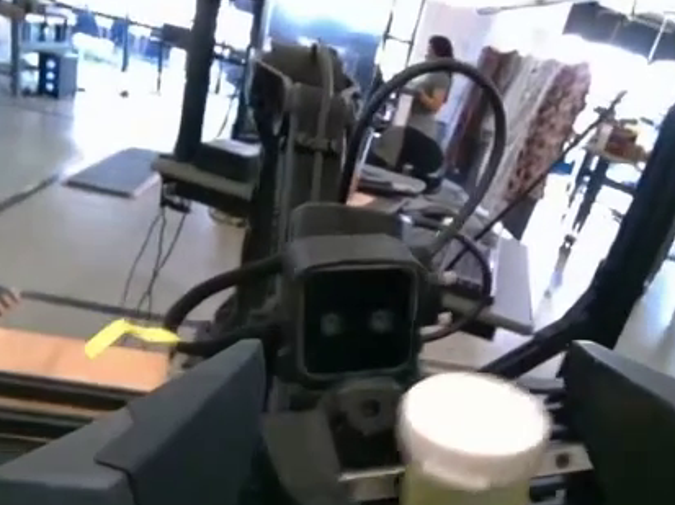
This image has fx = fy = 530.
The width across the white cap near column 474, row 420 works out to 0.03 m.
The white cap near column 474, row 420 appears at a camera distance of 0.09 m.
